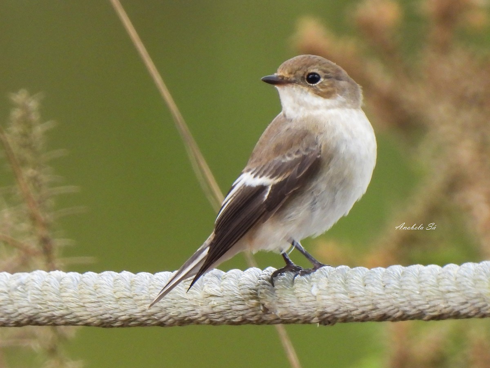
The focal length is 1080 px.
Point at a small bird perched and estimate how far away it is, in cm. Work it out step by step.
Pixel: (295, 171)
Edge pixels: (150, 306), (352, 80)
Apparent size = √((352 − 150)² + (306 − 80)²) = 303 px
Physical size ≈ 12.2 cm
Depth = focal length × physical size ÷ apparent size = 1080 × 12.2 ÷ 303 = 43.5 cm
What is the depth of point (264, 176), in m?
0.434
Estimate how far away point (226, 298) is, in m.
0.365
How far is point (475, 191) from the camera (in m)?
0.468
